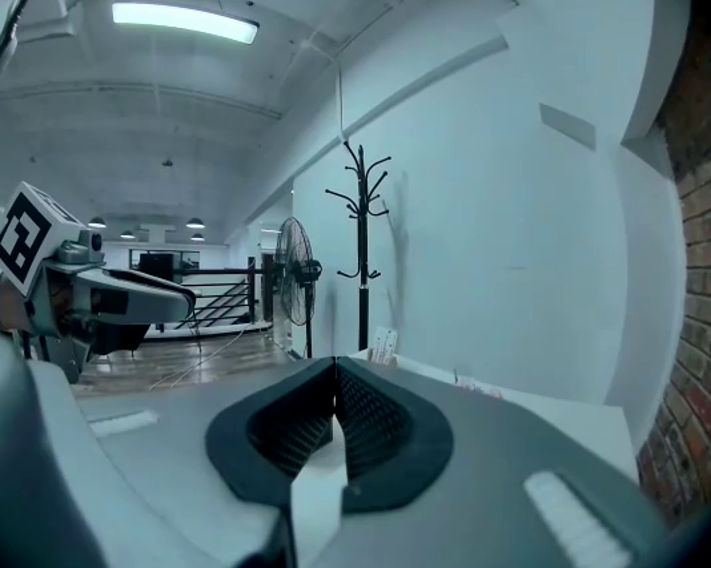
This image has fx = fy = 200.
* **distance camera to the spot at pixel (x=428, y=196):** 90 centimeters
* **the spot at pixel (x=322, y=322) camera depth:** 165 centimeters
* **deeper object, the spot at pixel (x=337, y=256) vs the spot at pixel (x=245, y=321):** The spot at pixel (x=245, y=321)
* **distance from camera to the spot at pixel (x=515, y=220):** 63 centimeters
